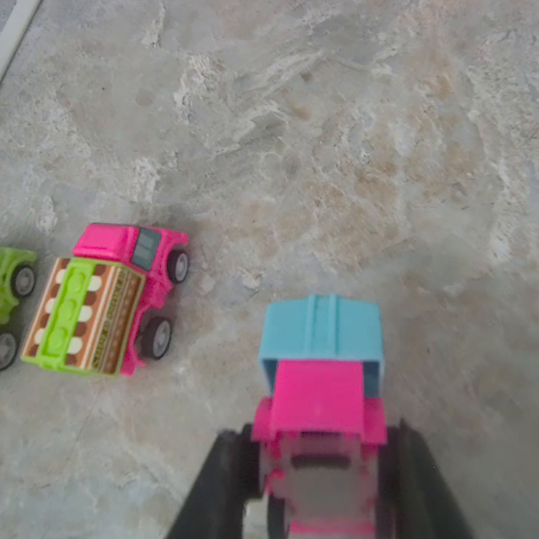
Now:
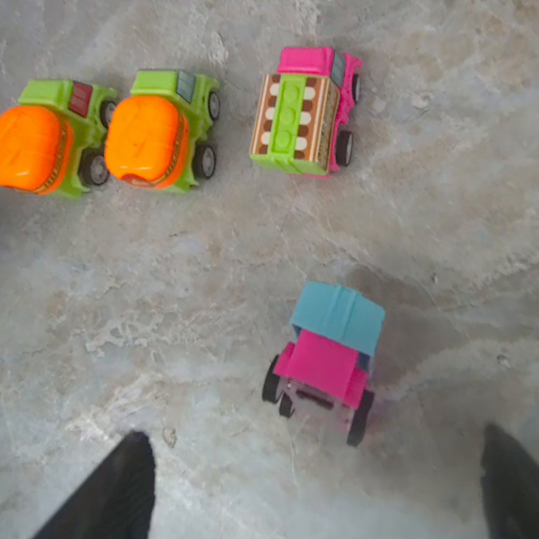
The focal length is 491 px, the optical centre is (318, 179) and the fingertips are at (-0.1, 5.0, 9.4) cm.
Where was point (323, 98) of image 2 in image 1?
[110, 289]
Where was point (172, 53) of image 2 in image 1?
out of view
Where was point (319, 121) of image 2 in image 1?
[101, 317]
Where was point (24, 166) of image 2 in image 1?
out of view
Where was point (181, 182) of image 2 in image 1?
out of view
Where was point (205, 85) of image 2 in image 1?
[10, 261]
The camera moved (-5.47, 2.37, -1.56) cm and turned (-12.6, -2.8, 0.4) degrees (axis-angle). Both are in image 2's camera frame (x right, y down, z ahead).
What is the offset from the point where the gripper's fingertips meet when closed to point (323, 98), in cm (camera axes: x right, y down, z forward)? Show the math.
Match in image 1: (110, 289)
Lens distortion: small
With the camera's turn undone = (110, 289) rotated by (12.6, 2.8, -0.4) degrees = (143, 180)
Shift in x = 143 - 323 = -180 px
Pixels from centre = 143 - 318 = -175 px
Depth = (focal length * move right - pixels from centre * move ahead) / shift = (491 * (-5.47) - (-175) * (-1.56)) / (-180) = (-2685.77 - 273) / (-180) = -2958.77 / (-180) = 16.4 cm
Right of the camera = (x - centre x) * depth / focal length = (323 - 318) * 16.4 / 491 = 0.2 cm
Down from the camera = (y - centre y) * depth / focal length = (98 - 179) * 16.4 / 491 = -2.7 cm
From the fingertips = (right, down, depth) - fingertips = (0.2, -2.7, 16.4) - (-0.1, 5.0, 9.4) = (0.3, -7.7, 7.0) cm
Between the fingers? no
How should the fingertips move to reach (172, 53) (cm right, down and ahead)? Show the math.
Match in image 1: out of view, so can't triangulate
Estimated depth ≈ 21.8 cm
Right of the camera ≈ -6.5 cm
Down from the camera ≈ -5.3 cm
From the fingertips = (right, down, depth) - fingertips = (-6.5, -5.3, 21.8) - (-0.1, 5.0, 9.4) = (-6.4, -10.3, 12.4) cm
Between the fingers? no
